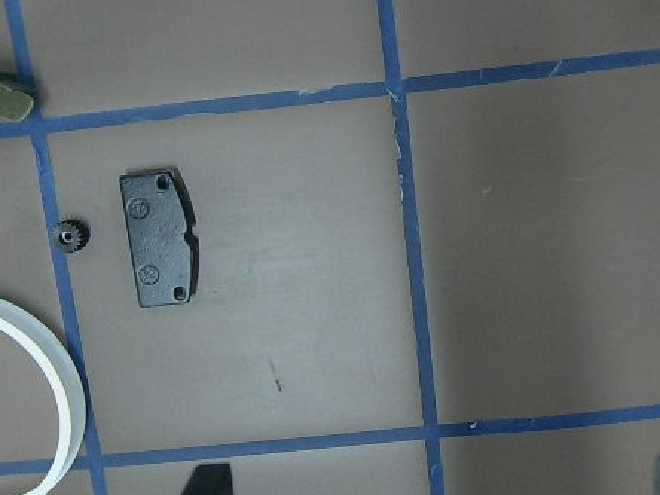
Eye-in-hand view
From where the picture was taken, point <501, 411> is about 0.474 meters away.
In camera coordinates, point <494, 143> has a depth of 0.441 meters.
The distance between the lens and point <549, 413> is 0.471 meters.
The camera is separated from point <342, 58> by 0.441 meters.
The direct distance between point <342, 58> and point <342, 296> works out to 0.158 meters.
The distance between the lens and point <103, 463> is 0.512 meters.
